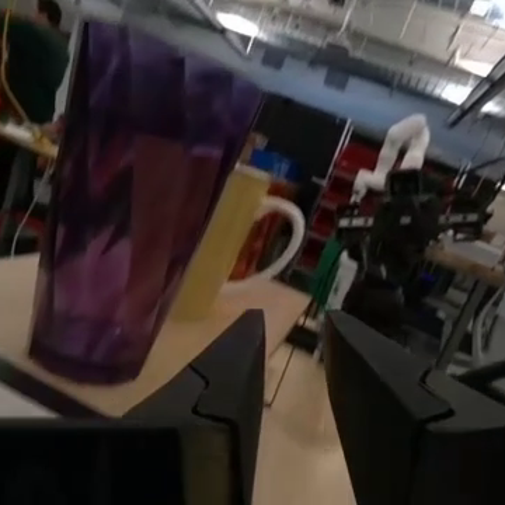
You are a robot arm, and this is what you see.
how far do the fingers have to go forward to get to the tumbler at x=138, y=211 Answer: About 4.0 inches, forward only.
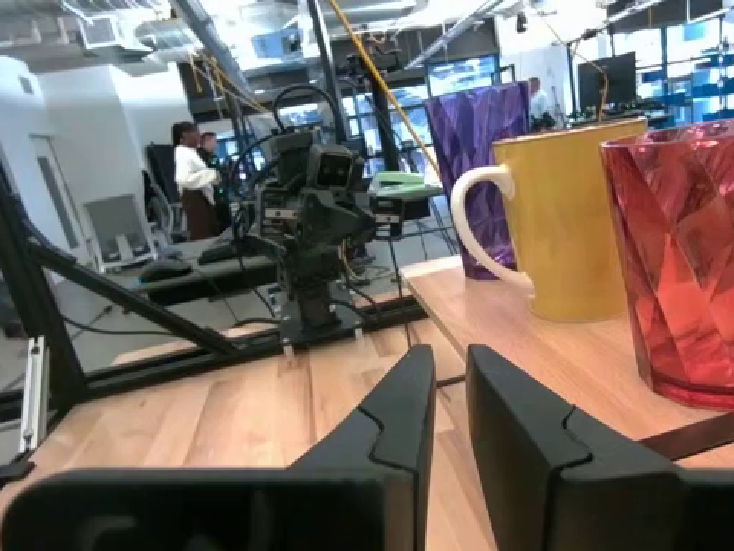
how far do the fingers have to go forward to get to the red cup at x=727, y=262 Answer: About 3.0 inches, forward only.
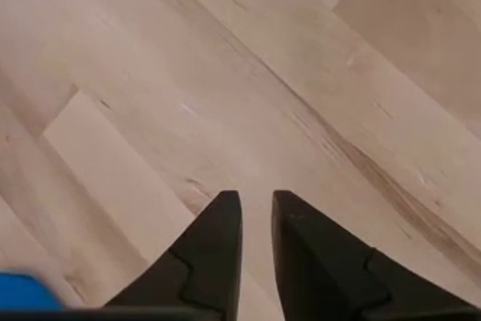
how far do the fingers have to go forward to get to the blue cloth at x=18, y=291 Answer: About 5.9 inches, forward only.
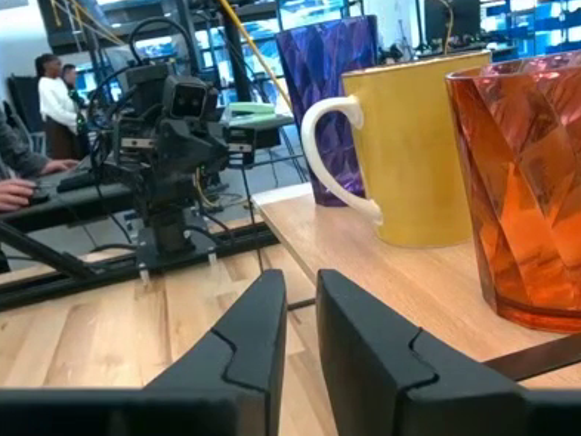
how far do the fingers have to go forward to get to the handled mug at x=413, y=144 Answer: About 7.0 inches, forward only.
